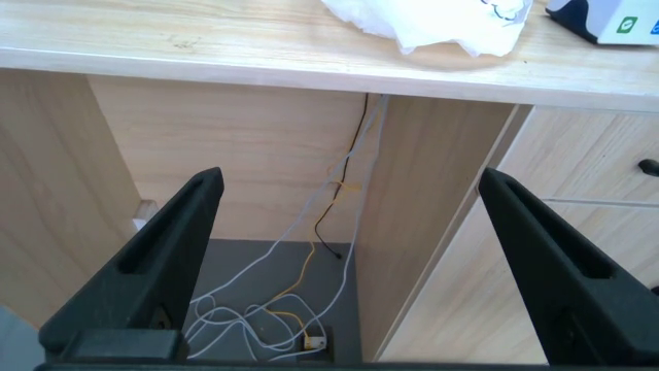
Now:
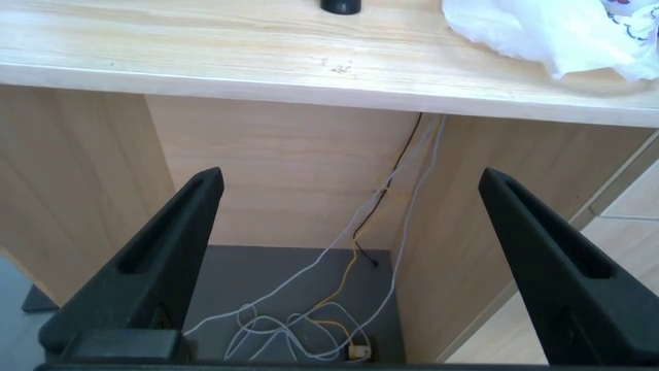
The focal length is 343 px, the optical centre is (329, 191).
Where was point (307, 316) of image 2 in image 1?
[265, 308]
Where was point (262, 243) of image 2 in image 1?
[225, 235]
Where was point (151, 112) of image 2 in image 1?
[97, 98]
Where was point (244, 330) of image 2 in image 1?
[201, 320]
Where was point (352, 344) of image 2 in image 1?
[307, 335]
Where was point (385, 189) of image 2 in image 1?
[338, 182]
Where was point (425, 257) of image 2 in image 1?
[375, 247]
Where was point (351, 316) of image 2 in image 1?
[309, 308]
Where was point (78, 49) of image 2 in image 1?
out of view
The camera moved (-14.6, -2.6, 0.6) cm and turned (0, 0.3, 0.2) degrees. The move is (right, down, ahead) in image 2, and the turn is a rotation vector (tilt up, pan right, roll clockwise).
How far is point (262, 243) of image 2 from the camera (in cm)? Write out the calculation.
Same point in image 1: (225, 235)
Lens distortion: small
Without the rotation = (225, 235) rotated by (0, -0.3, -0.2) degrees = (223, 235)
Shift in x = 223 - 262 = -39 px
Pixels from centre = 223 - 329 = -106 px
Depth = (focal length × move right - pixels from centre × move ahead) / shift = (343 × (-14.6) - (-106) × 0.6) / (-39) = (-5007.8 - (-63.6)) / (-39) = -4944.2 / (-39) = 126.8 cm
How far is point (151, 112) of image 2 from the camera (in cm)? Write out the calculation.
Same point in image 1: (97, 98)
Lens distortion: small
Without the rotation = (97, 98) rotated by (0, -0.3, -0.2) degrees = (94, 98)
Shift in x = 94 - 151 = -57 px
Pixels from centre = 94 - 329 = -235 px
Depth = (focal length × move right - pixels from centre × move ahead) / shift = (343 × (-14.6) - (-235) × 0.6) / (-57) = (-5007.8 - (-141)) / (-57) = -4866.8 / (-57) = 85.4 cm
